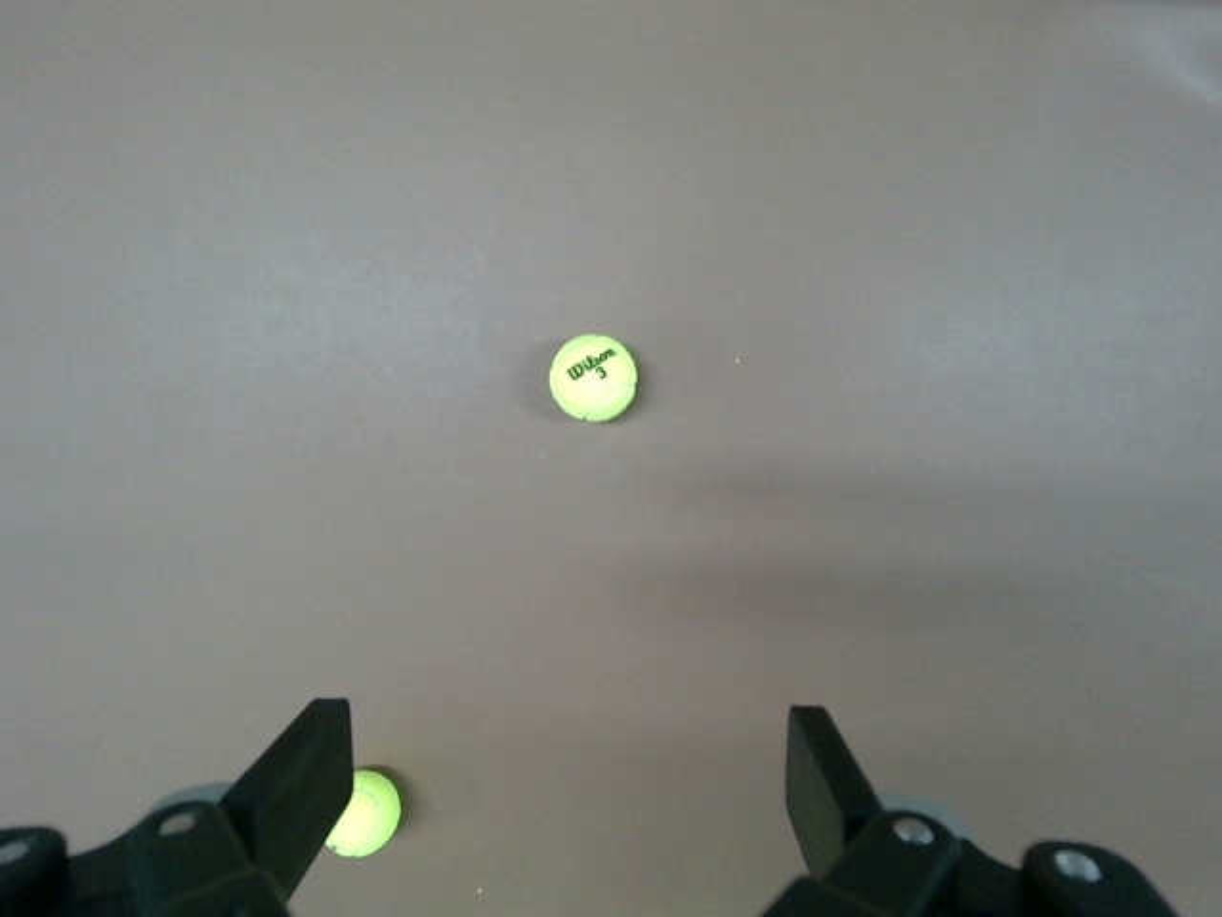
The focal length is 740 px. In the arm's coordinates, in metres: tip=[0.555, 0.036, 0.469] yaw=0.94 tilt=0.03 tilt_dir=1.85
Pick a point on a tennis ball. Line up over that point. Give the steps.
Tennis ball: pixel (592, 377)
Where the gripper would land: (597, 501)
Offset right in the picture ≈ 0.000 m
Offset up in the picture ≈ 0.102 m
Picture right, in the arm's axes = (cos(yaw), sin(yaw)) = (cos(0.94), sin(0.94)) = (0.590, 0.808)
Picture up, in the arm's axes = (-sin(yaw), cos(yaw)) = (-0.808, 0.590)
Move = offset right × picture right + offset up × picture up = 0.000 × (0.590, 0.808) + 0.102 × (-0.808, 0.590) = (-0.082, 0.060) m
Goal = tip + move = (0.555, 0.036) + (-0.082, 0.060) = (0.473, 0.096) m
Distance to move = √((-0.082)² + 0.060²) = 0.102 m
Lined up before the move (within 0.02 m)? 0.102 ≥ 0.02, so no
